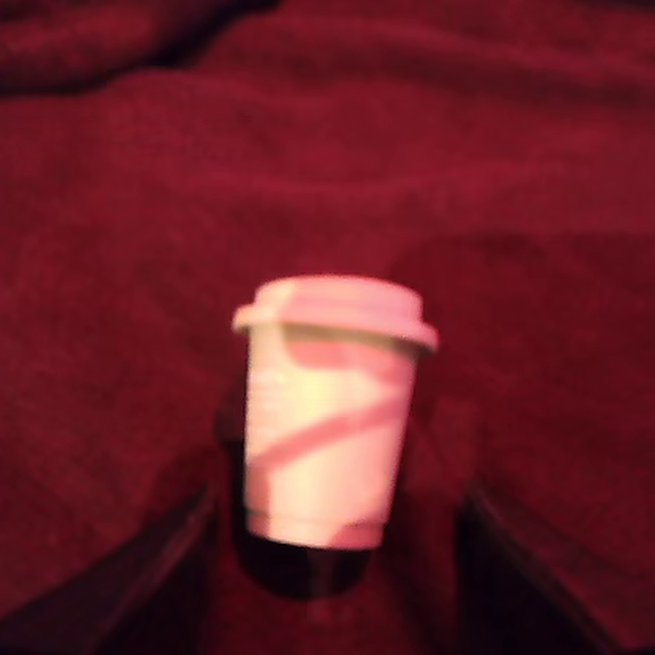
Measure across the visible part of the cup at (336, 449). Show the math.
Physical size: about 4.3 cm
Edge pixels: (336, 276), (336, 547)
Size in the image = 547 - 276 = 271 px
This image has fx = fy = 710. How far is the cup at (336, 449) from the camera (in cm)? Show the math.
Distance from the camera = focal length * physical size / size in the image = 710 * 4.3 / 271 = 11.3 cm
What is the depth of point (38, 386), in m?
0.15
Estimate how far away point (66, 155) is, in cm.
18.5
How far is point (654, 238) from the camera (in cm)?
17.0
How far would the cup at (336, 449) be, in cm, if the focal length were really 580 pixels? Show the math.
Distance from the camera = focal length * physical size / size in the image = 580 * 4.3 / 271 = 9.2 cm
